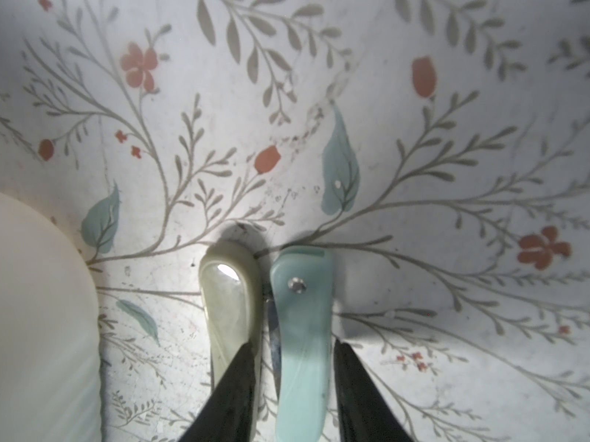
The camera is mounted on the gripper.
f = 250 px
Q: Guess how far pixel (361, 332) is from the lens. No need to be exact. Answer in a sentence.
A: I'd say 10 cm.
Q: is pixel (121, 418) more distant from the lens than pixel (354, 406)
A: Yes.
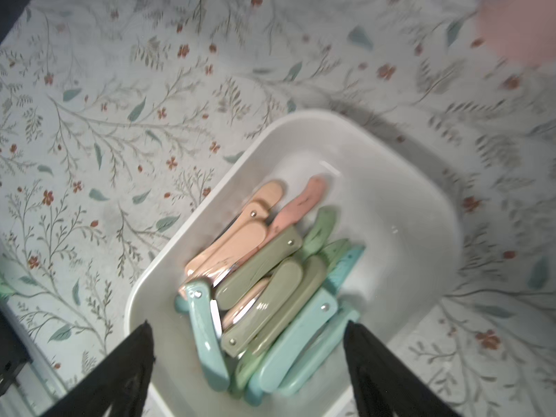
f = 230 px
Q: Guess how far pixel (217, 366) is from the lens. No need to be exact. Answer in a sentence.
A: I'd say 21 cm.
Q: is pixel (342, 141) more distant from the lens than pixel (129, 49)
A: No.
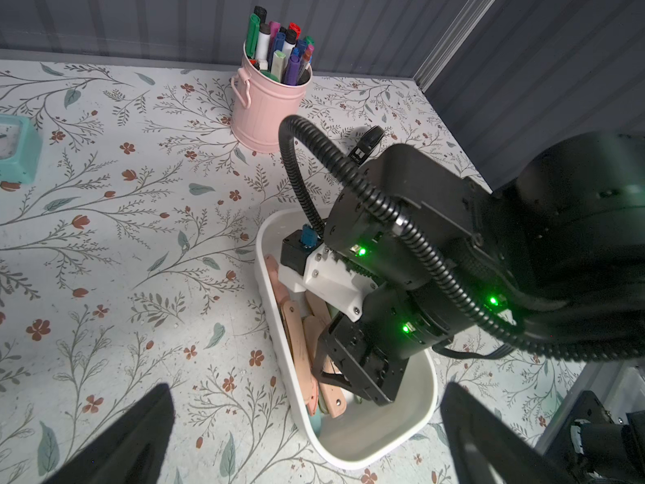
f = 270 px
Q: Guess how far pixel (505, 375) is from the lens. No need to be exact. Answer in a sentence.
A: I'd say 44 cm.
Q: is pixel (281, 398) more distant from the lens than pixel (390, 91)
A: No.
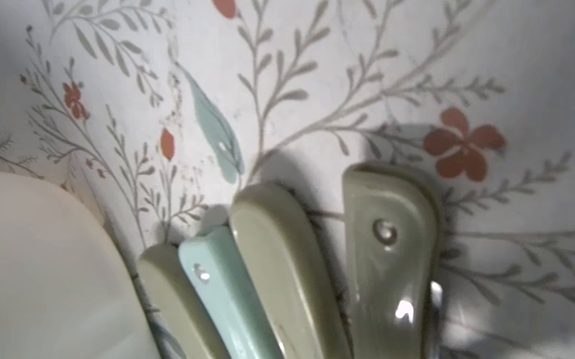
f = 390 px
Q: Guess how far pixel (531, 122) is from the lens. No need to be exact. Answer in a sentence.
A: I'd say 6 cm.
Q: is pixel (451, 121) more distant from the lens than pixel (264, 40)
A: No.
